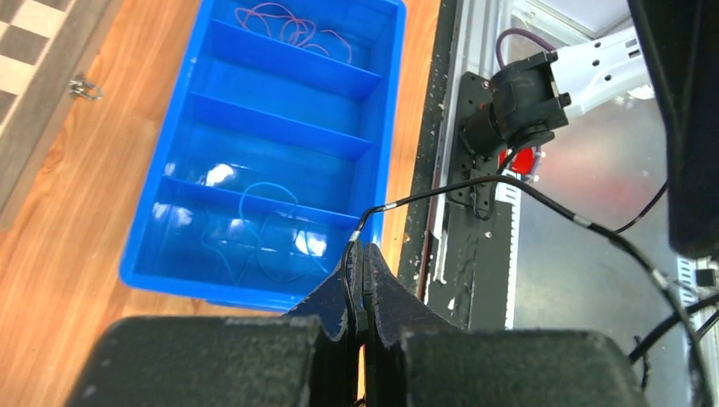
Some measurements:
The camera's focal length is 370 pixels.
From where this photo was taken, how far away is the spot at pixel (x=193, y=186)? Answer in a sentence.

From the viewpoint of this photo, the spot at pixel (x=193, y=186) is 12.5 in away.

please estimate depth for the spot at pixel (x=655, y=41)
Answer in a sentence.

Along the camera's viewing axis, the spot at pixel (x=655, y=41) is 3.1 in out.

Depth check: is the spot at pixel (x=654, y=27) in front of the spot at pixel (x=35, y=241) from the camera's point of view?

Yes

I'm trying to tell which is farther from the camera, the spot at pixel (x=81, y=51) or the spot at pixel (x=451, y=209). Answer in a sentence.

For the spot at pixel (x=81, y=51) versus the spot at pixel (x=451, y=209), the deeper object is the spot at pixel (x=451, y=209).

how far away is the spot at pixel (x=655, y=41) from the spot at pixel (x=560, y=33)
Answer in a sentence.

A string stretched from the spot at pixel (x=560, y=33) to the spot at pixel (x=655, y=41) would measure 26.9 in.

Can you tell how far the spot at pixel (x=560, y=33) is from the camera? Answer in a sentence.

In camera coordinates, the spot at pixel (x=560, y=33) has a depth of 25.3 in.

